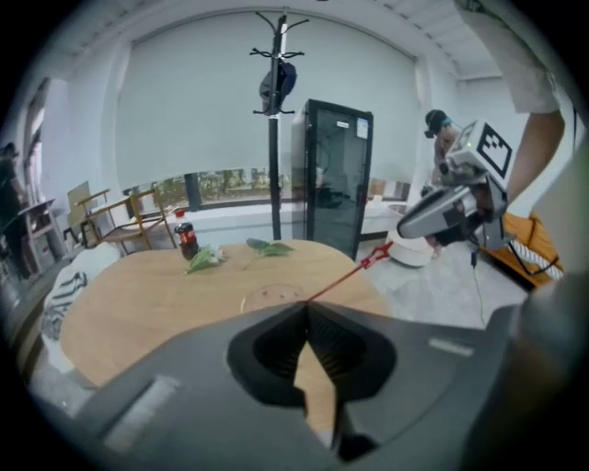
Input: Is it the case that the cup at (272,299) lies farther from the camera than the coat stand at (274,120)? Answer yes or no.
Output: no
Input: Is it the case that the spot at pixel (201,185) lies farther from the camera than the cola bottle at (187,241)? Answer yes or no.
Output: yes
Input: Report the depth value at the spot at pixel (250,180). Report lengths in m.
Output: approximately 1.220 meters
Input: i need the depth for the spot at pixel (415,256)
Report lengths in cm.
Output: approximately 90.7 centimeters
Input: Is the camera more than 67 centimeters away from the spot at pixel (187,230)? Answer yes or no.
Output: no
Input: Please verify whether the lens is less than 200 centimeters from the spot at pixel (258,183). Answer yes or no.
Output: yes
